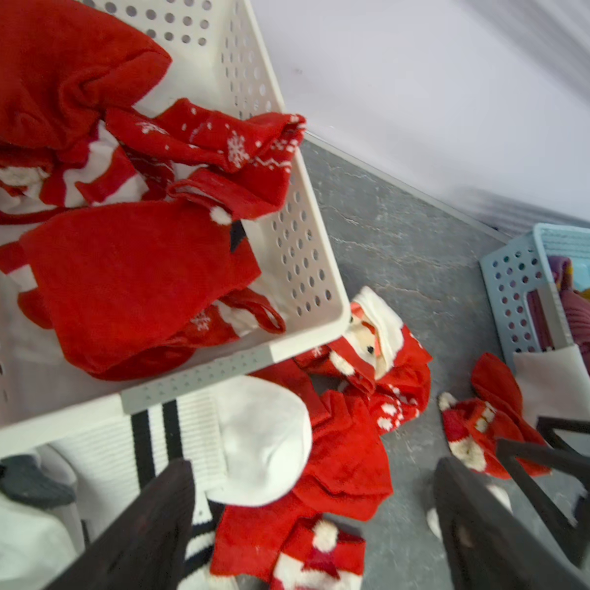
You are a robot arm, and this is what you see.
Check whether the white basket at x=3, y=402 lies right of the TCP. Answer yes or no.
No
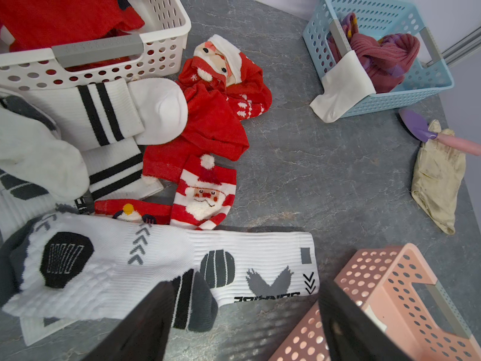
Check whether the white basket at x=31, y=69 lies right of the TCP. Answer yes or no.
No
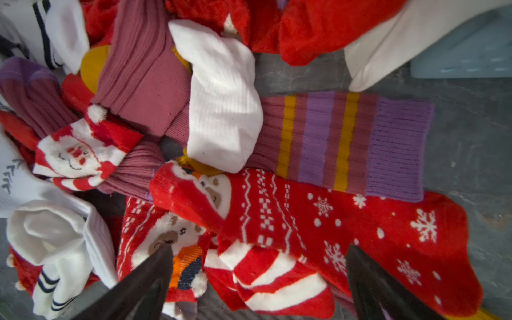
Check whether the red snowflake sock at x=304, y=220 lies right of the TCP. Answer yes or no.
Yes
